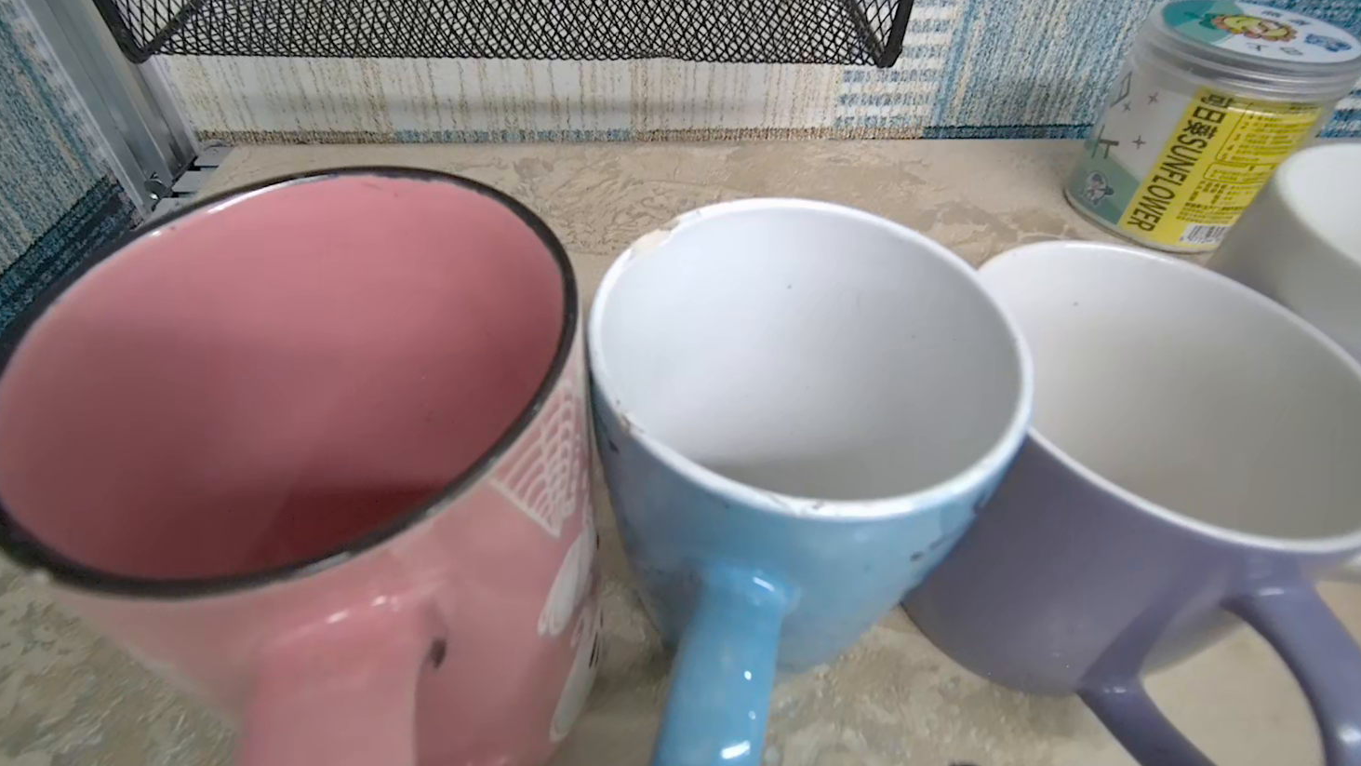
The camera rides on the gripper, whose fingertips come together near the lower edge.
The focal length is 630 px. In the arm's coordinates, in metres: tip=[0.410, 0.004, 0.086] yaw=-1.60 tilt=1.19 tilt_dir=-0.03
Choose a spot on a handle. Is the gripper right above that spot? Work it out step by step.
Handle: at (714, 713)
Spot straight below the gripper: (640, 743)
Gap right in the image ≈ 0.011 m
Gap up in the image ≈ 0.002 m
Image right, in the arm's axes = (cos(yaw), sin(yaw)) = (cos(-1.60), sin(-1.60)) = (-0.029, -1.000)
Image up, in the arm's axes = (-sin(yaw), cos(yaw)) = (1.000, -0.029)
Move = gap right * image right + gap up * image up = 0.011 * (-0.029, -1.000) + 0.002 * (1.000, -0.029) = (0.002, -0.011) m
New position = tip + move = (0.410, 0.004) + (0.002, -0.011) = (0.412, -0.007) m
Length of the move = sqrt(0.002^2 + (-0.011)^2) = 0.011 m
Lined up (within 0.02 m)? 0.011 < 0.02, so yes
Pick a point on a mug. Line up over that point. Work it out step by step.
Mug: at (807, 360)
Spot straight below the gripper: (640, 743)
Gap right in the image ≈ 0.043 m
Gap up in the image ≈ 0.085 m
Image right, in the arm's axes = (cos(yaw), sin(yaw)) = (cos(-1.60), sin(-1.60)) = (-0.029, -1.000)
Image up, in the arm's axes = (-sin(yaw), cos(yaw)) = (1.000, -0.029)
Move = gap right * image right + gap up * image up = 0.043 * (-0.029, -1.000) + 0.085 * (1.000, -0.029) = (0.084, -0.045) m
New position = tip + move = (0.410, 0.004) + (0.084, -0.045) = (0.494, -0.041) m
Length of the move = sqrt(0.084^2 + (-0.045)^2) = 0.095 m
Lined up already (within 0.02 m)? 0.095 >= 0.02, so no
